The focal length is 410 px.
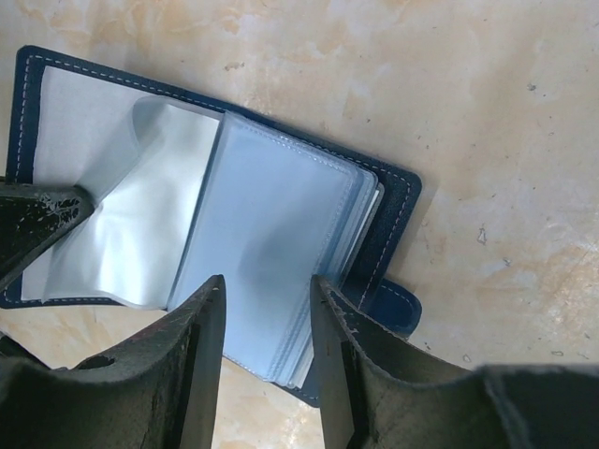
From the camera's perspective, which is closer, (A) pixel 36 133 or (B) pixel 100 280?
(A) pixel 36 133

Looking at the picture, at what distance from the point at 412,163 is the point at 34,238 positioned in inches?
5.65

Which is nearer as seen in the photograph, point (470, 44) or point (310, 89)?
point (470, 44)

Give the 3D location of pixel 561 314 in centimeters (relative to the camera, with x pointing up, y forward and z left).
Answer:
(-3.0, 13.9, -8.7)

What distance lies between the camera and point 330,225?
0.146 m

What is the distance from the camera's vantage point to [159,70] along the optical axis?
6.86 inches

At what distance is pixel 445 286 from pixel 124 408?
5.01 inches

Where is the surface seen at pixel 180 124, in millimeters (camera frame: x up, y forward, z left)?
(39, 158, 47)

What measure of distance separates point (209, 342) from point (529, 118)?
0.391 feet

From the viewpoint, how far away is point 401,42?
0.460 feet

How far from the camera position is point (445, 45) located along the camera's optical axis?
136 millimetres

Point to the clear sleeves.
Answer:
(274,215)

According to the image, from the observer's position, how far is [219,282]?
0.421 ft

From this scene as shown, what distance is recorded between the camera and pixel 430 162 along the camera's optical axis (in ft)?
0.472

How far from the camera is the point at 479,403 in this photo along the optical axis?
0.114 ft

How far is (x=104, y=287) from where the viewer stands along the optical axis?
6.95 inches

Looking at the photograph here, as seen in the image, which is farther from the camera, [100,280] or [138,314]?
[138,314]

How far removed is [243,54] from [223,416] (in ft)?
0.551
